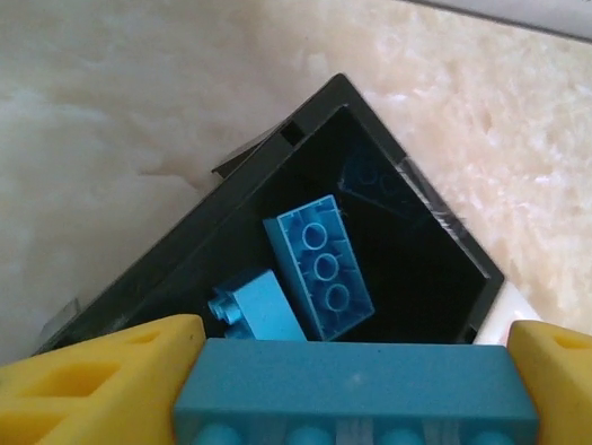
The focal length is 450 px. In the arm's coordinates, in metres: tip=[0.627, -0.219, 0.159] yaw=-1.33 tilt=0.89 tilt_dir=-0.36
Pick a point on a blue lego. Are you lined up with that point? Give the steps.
Blue lego: pixel (338, 377)
Spot straight below the gripper: (357, 339)
Offset right in the picture ≈ -0.012 m
Offset up in the picture ≈ -0.005 m
Picture right, in the arm's axes = (cos(yaw), sin(yaw)) = (cos(-1.33), sin(-1.33)) = (0.238, -0.971)
Picture up, in the arm's axes = (-sin(yaw), cos(yaw)) = (0.971, 0.238)
Move = offset right × picture right + offset up × picture up = -0.012 × (0.238, -0.971) + (-0.005) × (0.971, 0.238) = (-0.008, 0.010) m
New position = tip + move = (0.627, -0.219) + (-0.008, 0.010) = (0.619, -0.209) m
Length of the move = √((-0.008)² + 0.010²) = 0.013 m
Lined up (within 0.02 m)? 0.013 < 0.02, so yes
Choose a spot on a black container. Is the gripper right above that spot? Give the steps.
Black container: pixel (226, 214)
Spot straight below the gripper: (357, 339)
Offset right in the picture ≈ -0.012 m
Offset up in the picture ≈ 0.033 m
Picture right, in the arm's axes = (cos(yaw), sin(yaw)) = (cos(-1.33), sin(-1.33)) = (0.238, -0.971)
Picture up, in the arm's axes = (-sin(yaw), cos(yaw)) = (0.971, 0.238)
Move = offset right × picture right + offset up × picture up = -0.012 × (0.238, -0.971) + 0.033 × (0.971, 0.238) = (0.029, 0.020) m
New position = tip + move = (0.627, -0.219) + (0.029, 0.020) = (0.656, -0.199) m
Length of the move = √(0.029² + 0.020²) = 0.035 m
Lined up (within 0.02 m)? 0.035 ≥ 0.02, so no
